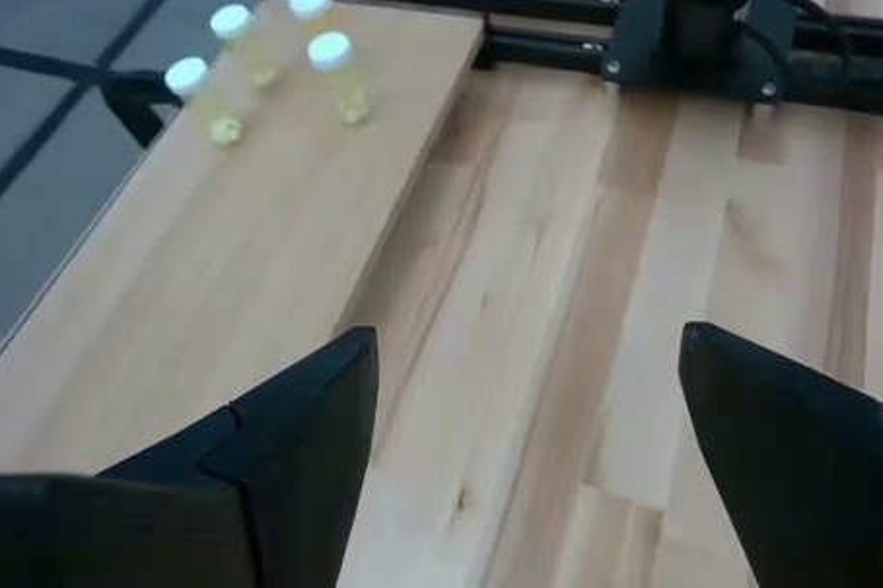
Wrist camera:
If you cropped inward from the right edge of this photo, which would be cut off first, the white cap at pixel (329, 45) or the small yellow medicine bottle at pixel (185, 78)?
the white cap
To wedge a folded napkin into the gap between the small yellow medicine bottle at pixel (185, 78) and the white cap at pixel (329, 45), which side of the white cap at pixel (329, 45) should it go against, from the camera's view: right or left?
left
